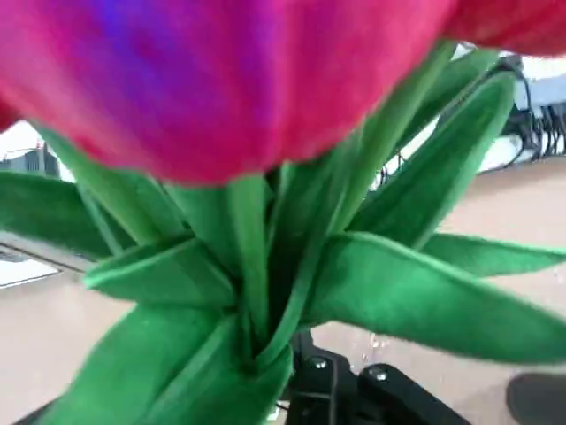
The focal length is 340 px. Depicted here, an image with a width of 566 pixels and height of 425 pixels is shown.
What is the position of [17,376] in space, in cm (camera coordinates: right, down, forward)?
(-51.5, 30.8, 65.2)

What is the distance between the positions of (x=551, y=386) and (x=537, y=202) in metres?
0.35

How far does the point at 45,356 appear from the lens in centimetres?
66.1

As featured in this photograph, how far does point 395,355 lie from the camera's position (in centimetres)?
60.7

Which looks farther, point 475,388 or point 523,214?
point 523,214

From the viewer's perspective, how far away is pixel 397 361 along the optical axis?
60.2 cm

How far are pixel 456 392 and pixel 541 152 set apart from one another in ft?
1.68

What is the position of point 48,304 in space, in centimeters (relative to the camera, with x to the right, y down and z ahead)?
(-49.0, 18.1, 69.9)

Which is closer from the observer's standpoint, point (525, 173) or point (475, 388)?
point (475, 388)

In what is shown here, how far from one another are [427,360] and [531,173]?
447mm

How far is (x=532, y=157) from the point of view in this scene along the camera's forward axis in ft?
2.32

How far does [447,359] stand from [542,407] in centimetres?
14.1

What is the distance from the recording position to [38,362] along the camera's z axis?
0.66m

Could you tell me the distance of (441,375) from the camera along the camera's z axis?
58.8cm

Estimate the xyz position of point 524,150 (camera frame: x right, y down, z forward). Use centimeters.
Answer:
(50.0, -13.6, 70.9)

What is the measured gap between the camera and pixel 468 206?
0.70 metres

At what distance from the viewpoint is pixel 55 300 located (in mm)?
701

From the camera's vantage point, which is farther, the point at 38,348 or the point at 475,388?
the point at 38,348

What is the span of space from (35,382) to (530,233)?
3.263ft

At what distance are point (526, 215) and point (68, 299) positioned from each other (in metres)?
0.94

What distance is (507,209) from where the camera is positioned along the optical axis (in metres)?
0.68
